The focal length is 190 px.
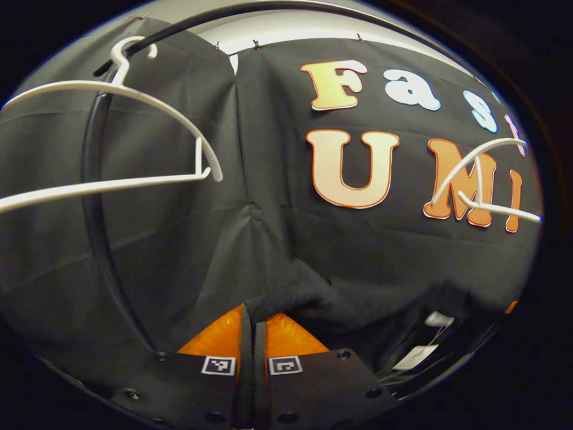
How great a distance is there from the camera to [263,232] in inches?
32.78

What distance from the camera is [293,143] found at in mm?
749

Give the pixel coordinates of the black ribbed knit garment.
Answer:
(349, 292)

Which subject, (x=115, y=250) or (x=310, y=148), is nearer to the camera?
(x=115, y=250)

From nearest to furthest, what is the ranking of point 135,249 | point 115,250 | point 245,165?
point 115,250 → point 135,249 → point 245,165

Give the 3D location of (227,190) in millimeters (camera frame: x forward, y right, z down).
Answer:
(717, -228, -112)

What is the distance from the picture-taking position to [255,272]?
823 millimetres

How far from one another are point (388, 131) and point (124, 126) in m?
0.82

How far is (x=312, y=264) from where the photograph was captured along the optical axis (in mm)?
813

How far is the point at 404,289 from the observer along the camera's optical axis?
0.60 metres

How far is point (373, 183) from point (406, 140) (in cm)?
22.3

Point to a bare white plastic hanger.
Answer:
(110,186)

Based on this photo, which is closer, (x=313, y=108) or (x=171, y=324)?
(x=171, y=324)

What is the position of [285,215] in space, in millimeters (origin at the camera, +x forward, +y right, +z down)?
(840, -6, 4)

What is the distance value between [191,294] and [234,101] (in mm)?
935

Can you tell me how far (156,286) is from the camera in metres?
0.45

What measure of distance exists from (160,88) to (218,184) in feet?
1.55

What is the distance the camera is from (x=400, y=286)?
0.61 m

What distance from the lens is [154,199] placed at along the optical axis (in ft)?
1.45
